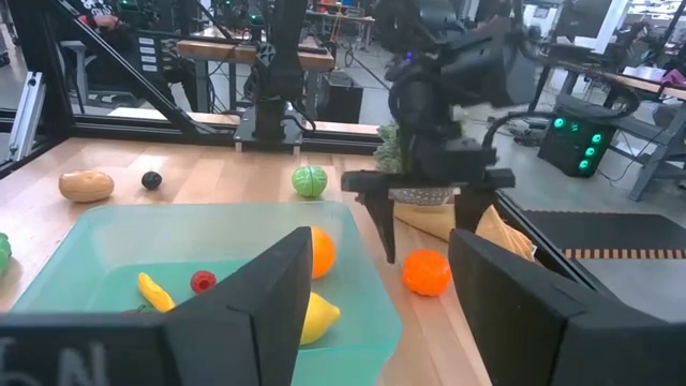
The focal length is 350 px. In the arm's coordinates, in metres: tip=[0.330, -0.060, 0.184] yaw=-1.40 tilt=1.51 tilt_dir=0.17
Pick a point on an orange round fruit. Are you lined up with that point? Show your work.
Orange round fruit: pixel (427, 277)
Where the gripper would land if lowered vertically: below the picture
Offset right in the picture: about 0.097 m
Offset up in the picture: about 0.196 m
Picture right, in the arm's axes = (cos(yaw), sin(yaw)) = (cos(-1.40), sin(-1.40)) = (0.170, -0.985)
Picture up, in the arm's axes = (-sin(yaw), cos(yaw)) = (0.985, 0.170)
Move = offset right * picture right + offset up * picture up = 0.097 * (0.170, -0.985) + 0.196 * (0.985, 0.170) = (0.210, -0.062) m
Target = tip + move = (0.330, -0.060) + (0.210, -0.062) = (0.540, -0.122) m
Distance to move = sqrt(0.210^2 + (-0.062)^2) = 0.219 m
Lined up (within 0.02 m)? 0.219 >= 0.02, so no
